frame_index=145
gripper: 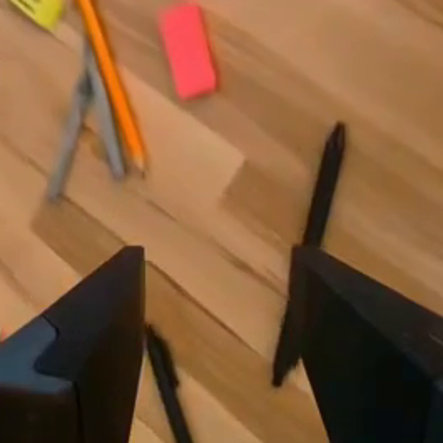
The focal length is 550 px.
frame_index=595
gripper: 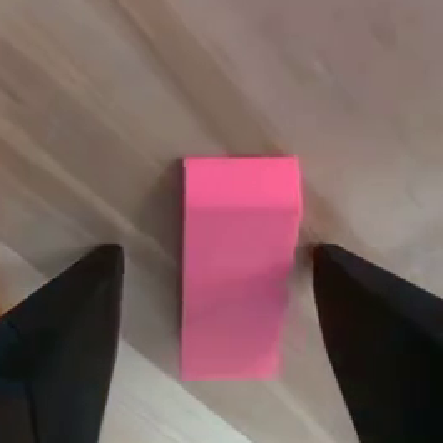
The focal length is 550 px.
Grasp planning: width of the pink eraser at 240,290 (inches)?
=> 0.8 inches.
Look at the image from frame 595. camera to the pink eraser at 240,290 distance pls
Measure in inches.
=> 4.2 inches.
